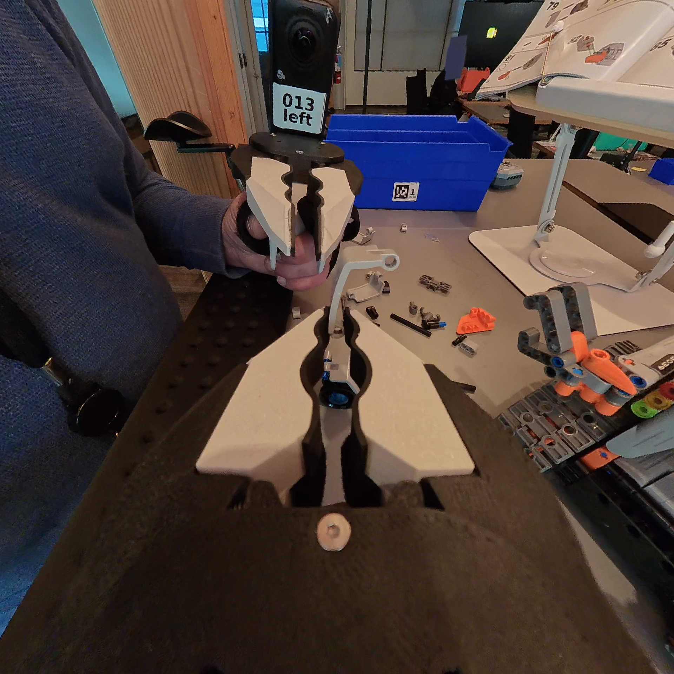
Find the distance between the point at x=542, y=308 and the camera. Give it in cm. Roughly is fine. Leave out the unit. 14
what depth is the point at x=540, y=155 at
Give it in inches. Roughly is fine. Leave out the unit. 93
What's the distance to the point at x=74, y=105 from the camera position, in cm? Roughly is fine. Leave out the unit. 18
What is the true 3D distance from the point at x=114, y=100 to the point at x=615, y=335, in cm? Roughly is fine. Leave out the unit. 365
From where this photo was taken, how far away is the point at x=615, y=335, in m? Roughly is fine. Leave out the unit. 0.29
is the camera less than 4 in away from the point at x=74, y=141 No.
